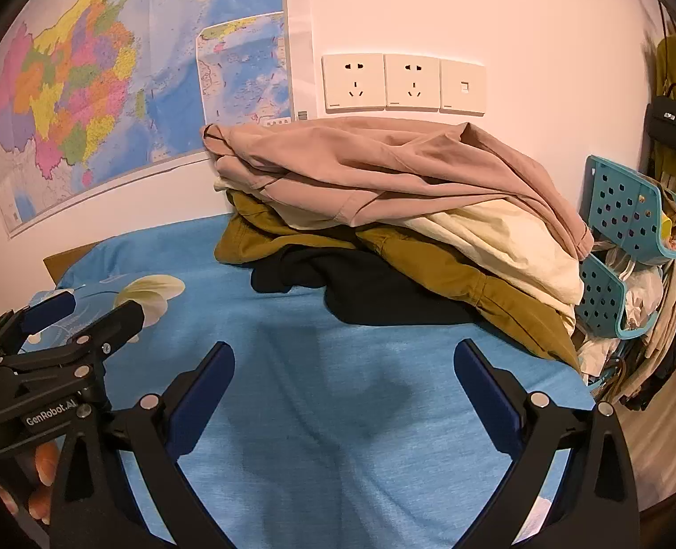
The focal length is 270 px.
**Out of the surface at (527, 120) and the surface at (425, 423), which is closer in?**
surface at (425, 423)

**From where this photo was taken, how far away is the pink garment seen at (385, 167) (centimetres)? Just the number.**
18.9

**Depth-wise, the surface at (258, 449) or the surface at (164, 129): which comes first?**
surface at (258, 449)

